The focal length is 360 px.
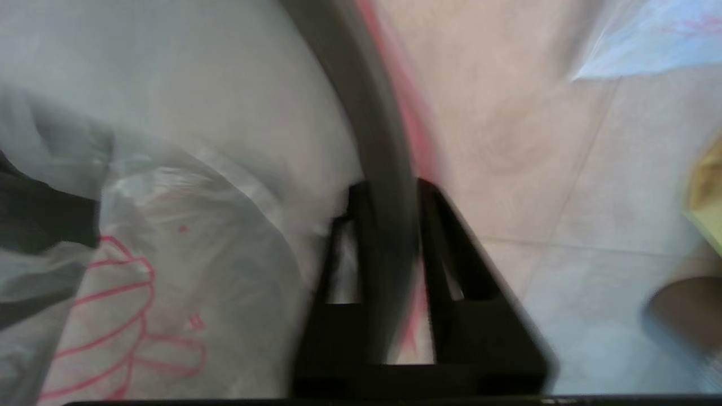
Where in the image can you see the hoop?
(383, 141)

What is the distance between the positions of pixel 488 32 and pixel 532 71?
0.063 meters

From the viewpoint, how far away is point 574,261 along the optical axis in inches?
19.00

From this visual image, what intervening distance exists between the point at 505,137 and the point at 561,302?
27.7 cm

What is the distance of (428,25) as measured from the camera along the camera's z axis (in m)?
0.322

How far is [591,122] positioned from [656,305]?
325mm

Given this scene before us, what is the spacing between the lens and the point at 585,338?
1.810 feet

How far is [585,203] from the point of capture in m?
0.443

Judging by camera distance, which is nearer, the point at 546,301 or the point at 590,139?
the point at 590,139

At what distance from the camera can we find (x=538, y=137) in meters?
0.394

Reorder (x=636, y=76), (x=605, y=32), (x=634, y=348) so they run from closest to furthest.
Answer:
1. (x=605, y=32)
2. (x=636, y=76)
3. (x=634, y=348)

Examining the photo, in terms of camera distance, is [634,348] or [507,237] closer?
[507,237]

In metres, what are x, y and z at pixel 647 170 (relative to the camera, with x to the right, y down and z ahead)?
(0.339, -0.040, 0.431)

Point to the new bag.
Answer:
(169, 168)

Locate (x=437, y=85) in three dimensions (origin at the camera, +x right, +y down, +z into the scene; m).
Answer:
(0.072, -0.115, 0.353)

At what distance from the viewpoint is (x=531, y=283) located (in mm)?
490

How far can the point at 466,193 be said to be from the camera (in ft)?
1.362

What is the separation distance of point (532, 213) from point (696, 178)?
0.672ft

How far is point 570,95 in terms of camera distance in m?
0.374
